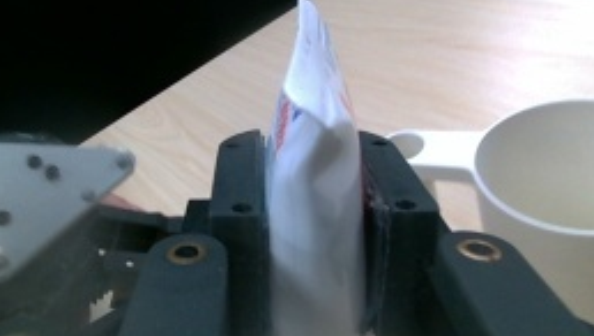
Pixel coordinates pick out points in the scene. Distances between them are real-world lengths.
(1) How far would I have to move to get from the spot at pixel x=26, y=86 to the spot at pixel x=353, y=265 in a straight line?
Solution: 1.157 meters
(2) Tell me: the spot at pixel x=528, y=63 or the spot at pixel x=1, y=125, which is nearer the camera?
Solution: The spot at pixel x=528, y=63
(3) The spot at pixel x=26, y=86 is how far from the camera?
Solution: 1.047 meters
